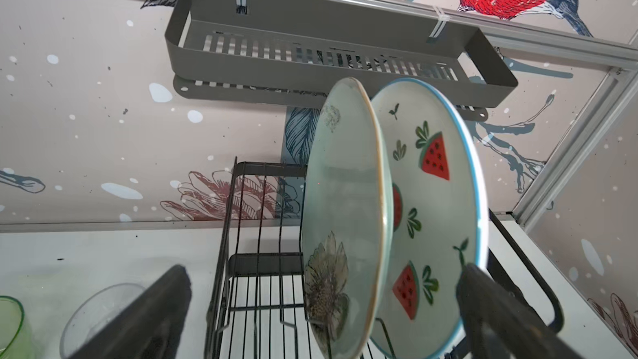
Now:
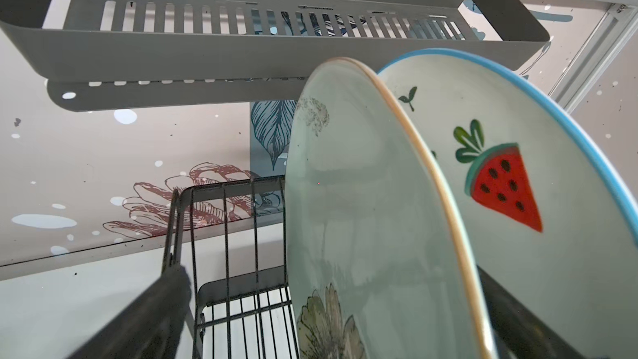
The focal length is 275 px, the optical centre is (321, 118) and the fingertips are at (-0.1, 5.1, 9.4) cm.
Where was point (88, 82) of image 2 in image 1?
[196, 81]
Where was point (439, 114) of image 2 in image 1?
[409, 120]
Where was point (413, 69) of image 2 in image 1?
[396, 91]
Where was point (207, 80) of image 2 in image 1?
[264, 89]
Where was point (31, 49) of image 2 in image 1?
[174, 57]
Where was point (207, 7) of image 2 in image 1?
[268, 44]
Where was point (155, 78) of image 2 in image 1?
[233, 83]
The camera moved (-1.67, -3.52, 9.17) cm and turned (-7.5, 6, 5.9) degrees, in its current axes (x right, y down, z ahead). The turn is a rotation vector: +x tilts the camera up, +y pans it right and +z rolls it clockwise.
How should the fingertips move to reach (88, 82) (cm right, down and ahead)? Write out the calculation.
Match in image 1: (196, 81)
Lens distortion: small
With the camera's turn undone = (196, 81) rotated by (7.5, -6, -5.9) degrees = (150, 56)
Parallax in x = 150 - 88 = 62 px
Pixels from centre = 150 - 321 = -171 px
Depth = (focal length * move right - pixels from centre * move ahead) / parallax = (275 * (-1.67) - (-171) * 9.17) / 62 = (-459.25 - (-1568.07)) / 62 = 1108.82 / 62 = 17.9 cm
Right of the camera = (x - centre x) * depth / focal length = (88 - 321) * 17.9 / 275 = -15.2 cm
Down from the camera = (y - centre y) * depth / focal length = (82 - 118) * 17.9 / 275 = -2.3 cm
Offset = (right, down, depth) - fingertips = (-15.2, -2.3, 17.9) - (-0.1, 5.1, 9.4) = (-15.1, -7.4, 8.5) cm
Between the fingers? no
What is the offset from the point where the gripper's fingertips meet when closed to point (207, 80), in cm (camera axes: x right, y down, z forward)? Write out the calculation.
Match in image 1: (264, 89)
Lens distortion: small
With the camera's turn undone = (264, 89) rotated by (7.5, -6, -5.9) degrees = (227, 58)
Parallax in y = 58 - 80 = -22 px
Pixels from centre = 58 - 118 = -60 px
Depth = (focal length * move down - pixels from centre * move ahead) / parallax = (275 * (-3.52) - (-60) * 9.17) / (-22) = (-968 - (-550.2)) / (-22) = -417.8 / (-22) = 19.0 cm
Right of the camera = (x - centre x) * depth / focal length = (207 - 321) * 19.0 / 275 = -7.9 cm
Down from the camera = (y - centre y) * depth / focal length = (80 - 118) * 19.0 / 275 = -2.6 cm
Offset = (right, down, depth) - fingertips = (-7.9, -2.6, 19.0) - (-0.1, 5.1, 9.4) = (-7.8, -7.7, 9.6) cm
Between the fingers? no
